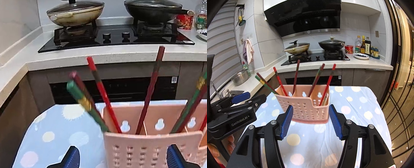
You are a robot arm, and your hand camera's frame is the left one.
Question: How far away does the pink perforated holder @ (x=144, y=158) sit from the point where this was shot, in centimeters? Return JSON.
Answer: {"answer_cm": 23.2}

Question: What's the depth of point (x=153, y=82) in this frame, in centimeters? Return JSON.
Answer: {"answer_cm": 24.6}

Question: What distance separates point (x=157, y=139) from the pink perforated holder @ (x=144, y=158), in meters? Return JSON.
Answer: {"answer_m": 0.048}

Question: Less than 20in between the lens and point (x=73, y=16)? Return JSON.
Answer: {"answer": false}

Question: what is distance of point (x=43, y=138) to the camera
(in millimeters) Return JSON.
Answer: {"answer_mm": 404}

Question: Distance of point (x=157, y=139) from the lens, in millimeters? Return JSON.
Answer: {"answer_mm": 204}

